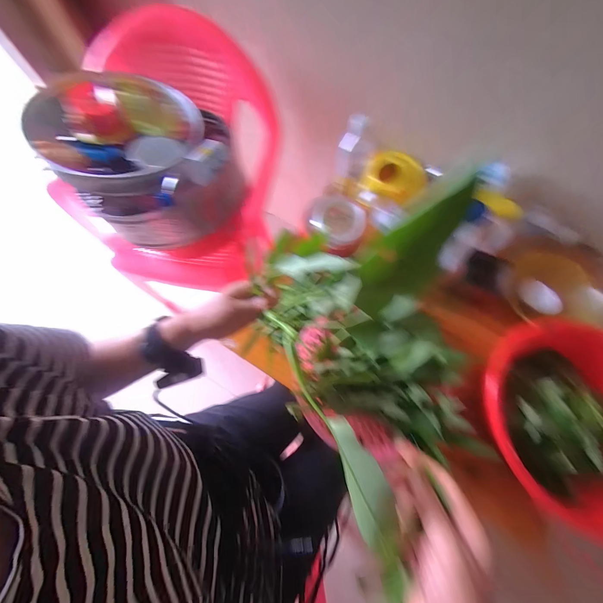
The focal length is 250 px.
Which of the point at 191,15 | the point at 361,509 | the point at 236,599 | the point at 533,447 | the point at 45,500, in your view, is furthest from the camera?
the point at 191,15

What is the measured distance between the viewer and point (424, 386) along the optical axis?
0.418 metres

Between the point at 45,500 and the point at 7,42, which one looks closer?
the point at 45,500

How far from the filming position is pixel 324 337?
1.563ft

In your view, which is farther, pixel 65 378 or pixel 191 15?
pixel 191 15

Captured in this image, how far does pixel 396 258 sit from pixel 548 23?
2.205 ft

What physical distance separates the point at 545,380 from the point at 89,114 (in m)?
1.030

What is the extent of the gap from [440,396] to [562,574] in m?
1.644

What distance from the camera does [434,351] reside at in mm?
423

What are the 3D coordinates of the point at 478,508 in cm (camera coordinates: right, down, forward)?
(31.2, 36.6, 44.8)

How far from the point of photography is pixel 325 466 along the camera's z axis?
508mm

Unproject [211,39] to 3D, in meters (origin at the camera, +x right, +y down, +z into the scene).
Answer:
(-0.198, -0.576, 0.558)

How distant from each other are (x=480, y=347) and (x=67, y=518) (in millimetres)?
594

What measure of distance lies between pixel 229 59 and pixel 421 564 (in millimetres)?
936

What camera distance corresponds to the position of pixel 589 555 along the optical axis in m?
1.105

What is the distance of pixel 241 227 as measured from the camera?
2.183 feet

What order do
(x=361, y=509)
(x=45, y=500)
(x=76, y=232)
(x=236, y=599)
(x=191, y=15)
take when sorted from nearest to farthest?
(x=45, y=500)
(x=361, y=509)
(x=236, y=599)
(x=191, y=15)
(x=76, y=232)

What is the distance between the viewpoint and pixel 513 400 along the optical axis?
0.420 meters

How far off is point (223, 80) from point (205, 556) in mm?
915

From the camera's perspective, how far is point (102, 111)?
53.4 cm

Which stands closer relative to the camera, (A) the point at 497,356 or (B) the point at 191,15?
(A) the point at 497,356

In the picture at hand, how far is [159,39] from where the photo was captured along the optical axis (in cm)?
61.1

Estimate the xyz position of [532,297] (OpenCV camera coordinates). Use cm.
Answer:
(47.5, -0.8, 52.2)
